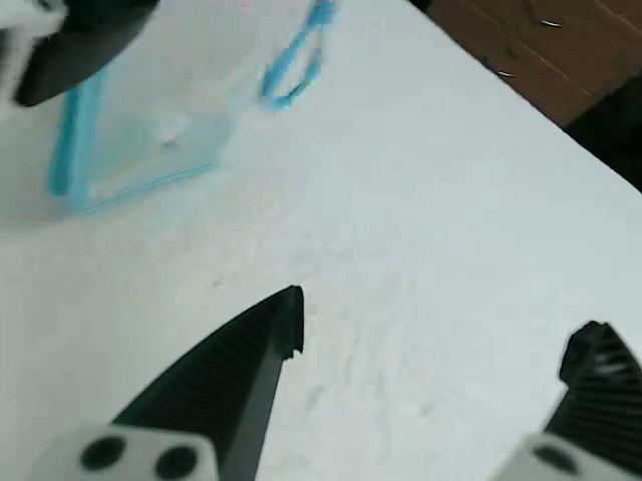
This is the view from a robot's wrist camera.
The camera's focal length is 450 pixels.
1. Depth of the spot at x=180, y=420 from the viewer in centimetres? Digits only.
8.3
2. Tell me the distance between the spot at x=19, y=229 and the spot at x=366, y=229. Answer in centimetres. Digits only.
26.0
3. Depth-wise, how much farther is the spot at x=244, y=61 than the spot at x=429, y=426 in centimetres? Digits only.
7.4
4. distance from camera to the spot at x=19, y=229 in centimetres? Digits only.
32.7
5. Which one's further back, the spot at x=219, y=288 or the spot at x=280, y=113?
spot at x=280, y=113
